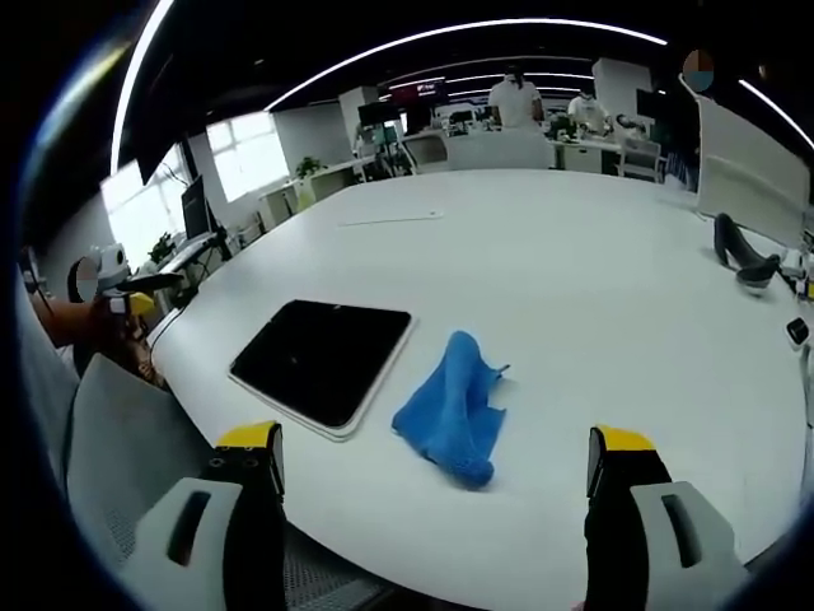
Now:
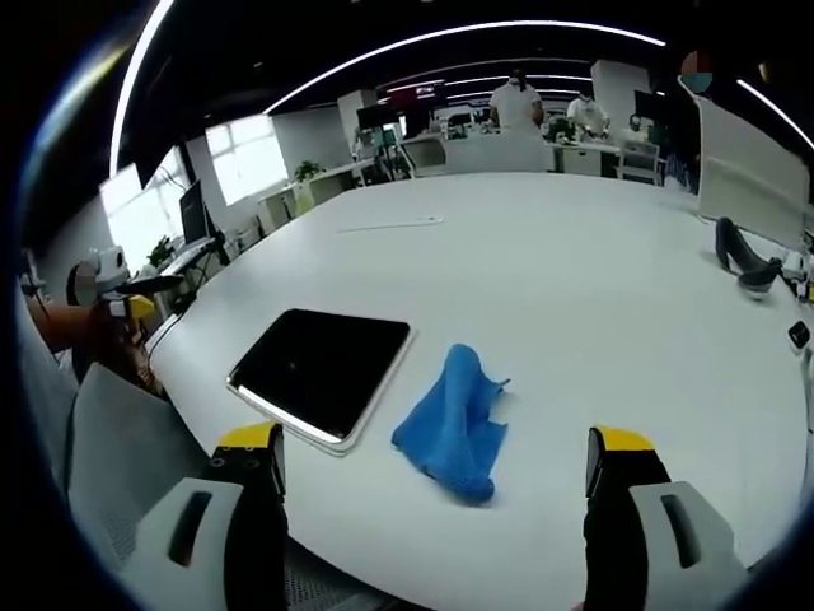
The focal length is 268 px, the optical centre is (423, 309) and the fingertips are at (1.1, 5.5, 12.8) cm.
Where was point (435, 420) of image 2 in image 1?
[435, 405]
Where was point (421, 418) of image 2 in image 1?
[421, 402]
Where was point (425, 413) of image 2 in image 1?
[425, 397]
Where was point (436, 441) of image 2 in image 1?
[437, 424]
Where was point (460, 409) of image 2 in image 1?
[461, 393]
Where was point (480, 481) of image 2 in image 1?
[479, 464]
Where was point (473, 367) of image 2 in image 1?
[473, 353]
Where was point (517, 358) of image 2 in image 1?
[515, 346]
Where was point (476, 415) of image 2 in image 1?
[475, 400]
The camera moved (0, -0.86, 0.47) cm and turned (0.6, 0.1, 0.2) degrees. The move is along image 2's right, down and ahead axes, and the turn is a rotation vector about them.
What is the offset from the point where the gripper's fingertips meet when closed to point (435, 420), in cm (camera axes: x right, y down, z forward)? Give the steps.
In image 1: (435, 405)
Lens distortion: too large to triangulate
Estimated depth ~ 18.8 cm
Right of the camera ~ 0.9 cm
Down from the camera ~ 8.3 cm
Offset = (right, down, depth) - fingertips = (0.9, 8.3, 18.8) - (1.1, 5.5, 12.8) = (-0.2, 2.8, 6.0) cm
Is that point where the fingertips would close? no
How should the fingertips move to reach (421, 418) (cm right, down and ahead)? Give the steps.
In image 1: (421, 402)
Lens distortion: too large to triangulate
Estimated depth ~ 19.3 cm
Right of the camera ~ -0.1 cm
Down from the camera ~ 8.3 cm
Offset = (right, down, depth) - fingertips = (-0.1, 8.3, 19.3) - (1.1, 5.5, 12.8) = (-1.2, 2.8, 6.5) cm
Is that point where the fingertips would close? no
